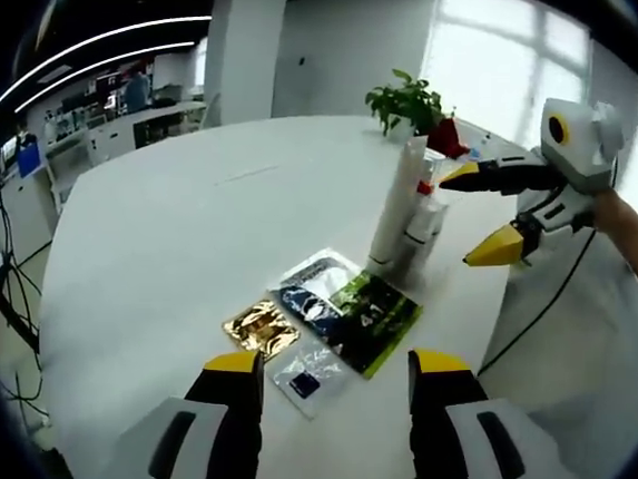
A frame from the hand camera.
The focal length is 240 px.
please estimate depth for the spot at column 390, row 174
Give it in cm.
63
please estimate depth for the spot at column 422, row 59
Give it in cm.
178
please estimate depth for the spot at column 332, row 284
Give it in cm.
29
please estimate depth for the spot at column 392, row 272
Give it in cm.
29
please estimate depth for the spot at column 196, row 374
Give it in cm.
18
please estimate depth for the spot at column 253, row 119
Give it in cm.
269
